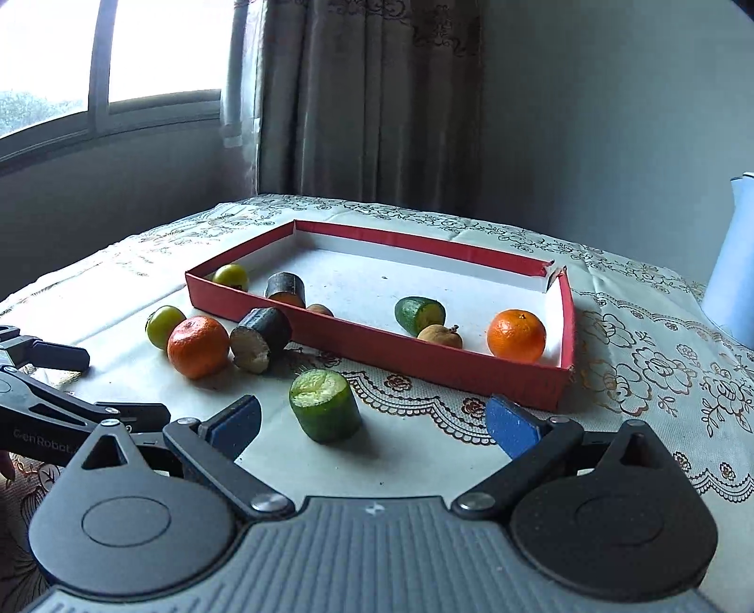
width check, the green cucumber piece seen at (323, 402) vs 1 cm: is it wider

Yes

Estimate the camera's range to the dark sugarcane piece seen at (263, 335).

Roughly 22 cm from the viewpoint.

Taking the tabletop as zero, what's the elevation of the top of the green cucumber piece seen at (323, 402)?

Its top is 3 cm up.

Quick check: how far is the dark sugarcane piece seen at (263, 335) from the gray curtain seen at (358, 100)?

About 86 cm, straight-line.

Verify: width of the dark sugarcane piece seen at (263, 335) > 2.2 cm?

Yes

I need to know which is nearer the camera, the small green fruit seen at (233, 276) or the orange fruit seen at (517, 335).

The orange fruit is closer to the camera.

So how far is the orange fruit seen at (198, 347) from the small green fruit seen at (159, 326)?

About 5 cm apart.

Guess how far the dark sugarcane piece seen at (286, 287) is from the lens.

Maybe 26 cm.

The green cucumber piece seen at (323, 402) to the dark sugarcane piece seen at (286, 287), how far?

My estimate is 12 cm.

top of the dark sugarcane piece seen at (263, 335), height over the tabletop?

Its top is 3 cm up.

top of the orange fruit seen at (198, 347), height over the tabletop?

Its top is 3 cm up.

